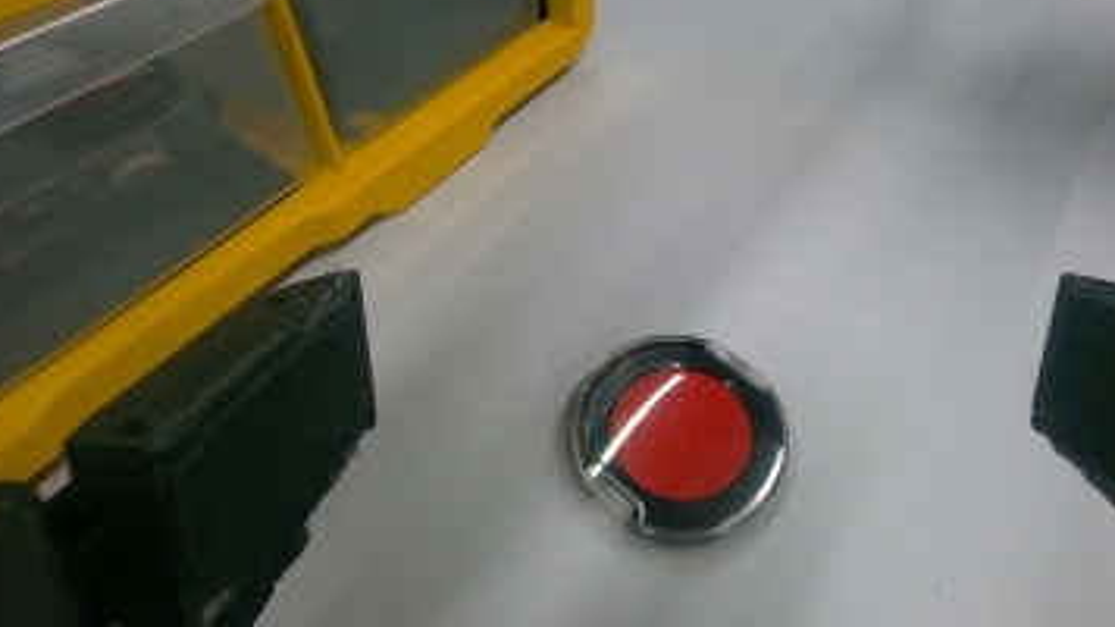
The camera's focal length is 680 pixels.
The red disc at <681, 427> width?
4.0 centimetres
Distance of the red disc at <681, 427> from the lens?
19.6 centimetres
